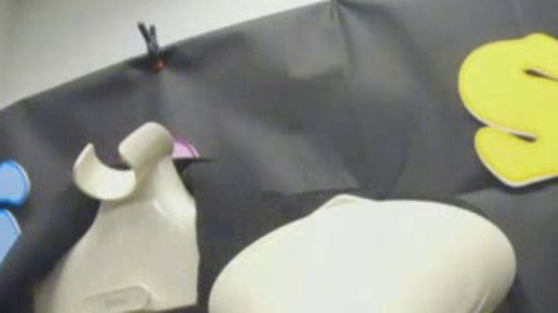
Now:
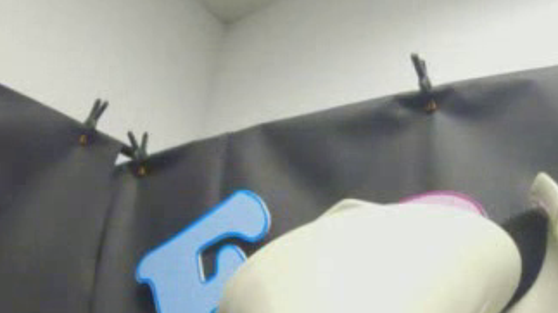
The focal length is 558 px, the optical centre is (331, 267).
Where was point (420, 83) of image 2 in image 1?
[148, 47]
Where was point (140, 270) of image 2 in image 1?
out of view
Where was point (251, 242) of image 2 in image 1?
[18, 206]
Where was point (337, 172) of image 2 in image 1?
[83, 134]
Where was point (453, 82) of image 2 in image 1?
[176, 41]
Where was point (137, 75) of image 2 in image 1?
out of view
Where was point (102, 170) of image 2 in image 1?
out of view
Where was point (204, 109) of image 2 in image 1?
out of view
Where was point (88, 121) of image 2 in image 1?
out of view
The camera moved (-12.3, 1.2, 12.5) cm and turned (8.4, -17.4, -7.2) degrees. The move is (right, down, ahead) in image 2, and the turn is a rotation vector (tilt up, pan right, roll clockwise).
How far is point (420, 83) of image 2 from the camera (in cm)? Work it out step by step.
Match in image 1: (148, 47)
Lens distortion: too large to triangulate
Depth ~ 79.7 cm
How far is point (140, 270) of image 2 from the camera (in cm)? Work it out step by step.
Match in image 1: out of view, so can't triangulate
Depth ~ 82.5 cm
